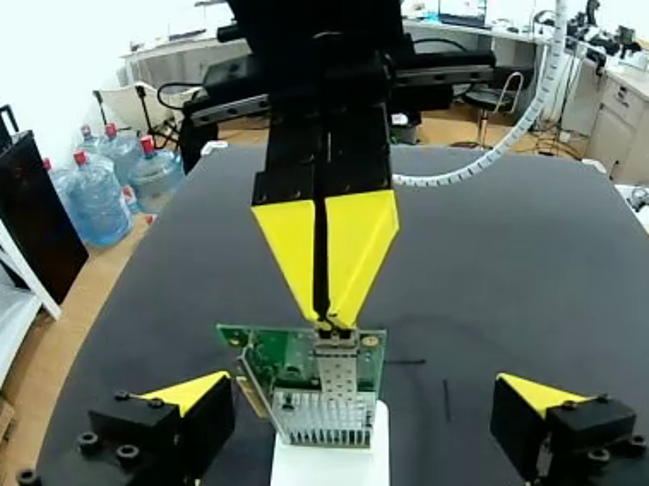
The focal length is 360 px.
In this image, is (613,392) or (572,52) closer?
(613,392)

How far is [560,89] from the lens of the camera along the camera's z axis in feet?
6.016

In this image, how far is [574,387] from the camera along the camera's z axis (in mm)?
233

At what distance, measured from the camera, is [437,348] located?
11.15 inches

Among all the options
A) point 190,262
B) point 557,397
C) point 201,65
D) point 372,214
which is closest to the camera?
point 557,397

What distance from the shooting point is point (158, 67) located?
2510mm

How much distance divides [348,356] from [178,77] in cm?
323.8

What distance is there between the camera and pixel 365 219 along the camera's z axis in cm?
11.1

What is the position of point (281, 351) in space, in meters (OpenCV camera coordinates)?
(-0.018, 0.044, 0.141)

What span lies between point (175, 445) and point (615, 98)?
2.121 m

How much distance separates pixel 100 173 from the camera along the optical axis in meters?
1.422

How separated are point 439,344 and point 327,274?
0.211m

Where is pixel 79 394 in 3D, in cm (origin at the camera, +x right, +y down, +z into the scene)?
(-23.4, 13.8, 25.9)

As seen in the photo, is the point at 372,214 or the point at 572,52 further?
the point at 572,52

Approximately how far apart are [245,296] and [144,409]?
27.8cm

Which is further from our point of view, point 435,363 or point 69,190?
point 69,190

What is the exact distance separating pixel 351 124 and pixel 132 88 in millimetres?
1914

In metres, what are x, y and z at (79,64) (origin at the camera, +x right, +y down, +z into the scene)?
(-1.548, -1.092, 1.645)

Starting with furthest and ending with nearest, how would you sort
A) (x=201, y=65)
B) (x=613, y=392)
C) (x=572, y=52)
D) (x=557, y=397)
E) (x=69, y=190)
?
(x=201, y=65) → (x=572, y=52) → (x=69, y=190) → (x=613, y=392) → (x=557, y=397)

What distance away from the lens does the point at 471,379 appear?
0.844 ft

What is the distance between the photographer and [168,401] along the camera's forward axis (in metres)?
0.080

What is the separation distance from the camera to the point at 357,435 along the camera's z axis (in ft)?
0.643

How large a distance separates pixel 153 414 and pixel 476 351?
27.4 centimetres
